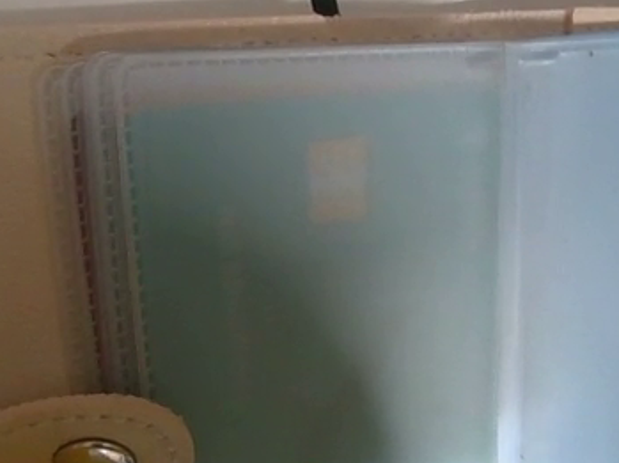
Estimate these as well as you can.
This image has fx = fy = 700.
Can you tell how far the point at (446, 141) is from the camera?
9.9 centimetres
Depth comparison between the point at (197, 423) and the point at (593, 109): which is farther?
the point at (593, 109)
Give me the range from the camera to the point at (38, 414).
8.0 centimetres
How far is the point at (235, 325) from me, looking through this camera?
8.9 centimetres
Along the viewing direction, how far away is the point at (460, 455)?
11.0 centimetres
